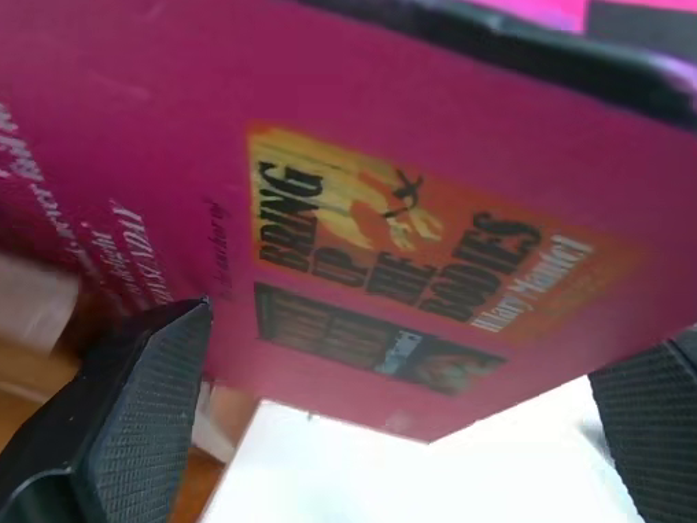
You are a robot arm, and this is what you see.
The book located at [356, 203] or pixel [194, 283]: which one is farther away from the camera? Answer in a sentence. Measured from the camera, the farther of the book located at [356, 203] and pixel [194, 283] is pixel [194, 283].
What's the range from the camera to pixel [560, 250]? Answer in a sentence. Relative to the camera, pixel [560, 250] sits at a depth of 6.3 cm.
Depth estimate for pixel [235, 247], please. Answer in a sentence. In this image, the depth of pixel [235, 247] is roughly 8.8 cm.
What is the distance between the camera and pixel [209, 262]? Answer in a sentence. The range from the camera to pixel [209, 262] is 9.3 cm.
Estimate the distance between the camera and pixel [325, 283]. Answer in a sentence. In camera coordinates, pixel [325, 283] has a depth of 9.1 cm.
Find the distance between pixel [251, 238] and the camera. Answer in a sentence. The distance from the camera to pixel [251, 238] comes out to 8.3 cm.
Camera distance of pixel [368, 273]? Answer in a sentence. The camera depth at pixel [368, 273] is 8.5 cm.
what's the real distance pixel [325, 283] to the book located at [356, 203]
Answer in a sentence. The estimated distance from the book located at [356, 203] to pixel [325, 283] is 2.6 cm.
